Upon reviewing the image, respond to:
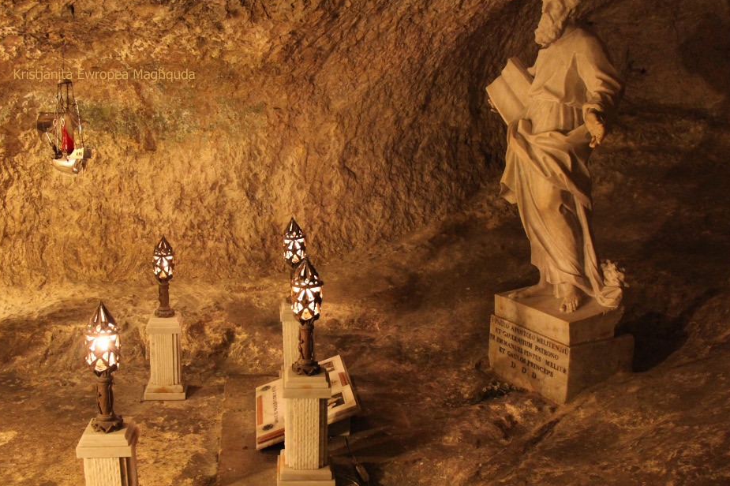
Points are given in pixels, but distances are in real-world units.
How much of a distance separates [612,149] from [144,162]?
547 cm

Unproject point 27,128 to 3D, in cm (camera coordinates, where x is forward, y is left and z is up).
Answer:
(716, 338, 114)

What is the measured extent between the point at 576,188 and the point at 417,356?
217 centimetres

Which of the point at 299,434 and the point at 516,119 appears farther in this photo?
the point at 516,119

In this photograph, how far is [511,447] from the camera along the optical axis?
16.2ft

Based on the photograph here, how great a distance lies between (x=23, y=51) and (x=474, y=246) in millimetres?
4937

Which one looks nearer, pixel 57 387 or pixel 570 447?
pixel 570 447

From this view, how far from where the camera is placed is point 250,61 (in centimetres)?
721

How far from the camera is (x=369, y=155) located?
817 centimetres

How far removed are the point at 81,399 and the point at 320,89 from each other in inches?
153

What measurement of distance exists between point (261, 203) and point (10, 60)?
2.81 meters

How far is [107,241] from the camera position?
299 inches

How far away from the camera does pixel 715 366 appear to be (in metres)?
5.14

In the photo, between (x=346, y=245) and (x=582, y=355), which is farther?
(x=346, y=245)

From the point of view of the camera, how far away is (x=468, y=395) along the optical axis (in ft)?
19.4

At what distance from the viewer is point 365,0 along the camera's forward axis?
677 centimetres

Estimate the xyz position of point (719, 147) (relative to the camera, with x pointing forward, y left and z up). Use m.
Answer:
(8.99, -4.10, 1.10)

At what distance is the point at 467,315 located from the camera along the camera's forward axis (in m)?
7.09

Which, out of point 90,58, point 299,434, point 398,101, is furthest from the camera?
point 398,101

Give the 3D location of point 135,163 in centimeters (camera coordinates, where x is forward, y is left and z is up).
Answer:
(755, 240, 83)

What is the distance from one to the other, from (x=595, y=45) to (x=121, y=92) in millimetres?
4485

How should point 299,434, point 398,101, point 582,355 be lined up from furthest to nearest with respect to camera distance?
point 398,101
point 582,355
point 299,434

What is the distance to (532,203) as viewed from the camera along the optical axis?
5512mm
